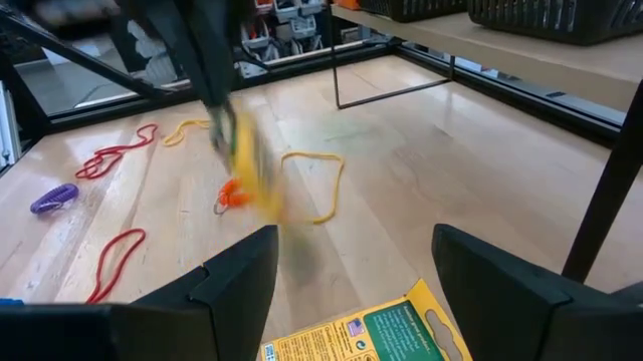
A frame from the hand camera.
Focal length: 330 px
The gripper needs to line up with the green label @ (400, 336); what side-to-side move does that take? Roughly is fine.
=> 4 cm right
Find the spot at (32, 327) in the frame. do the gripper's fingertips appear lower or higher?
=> higher
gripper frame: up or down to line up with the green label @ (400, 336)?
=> down
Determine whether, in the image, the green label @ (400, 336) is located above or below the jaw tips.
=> below
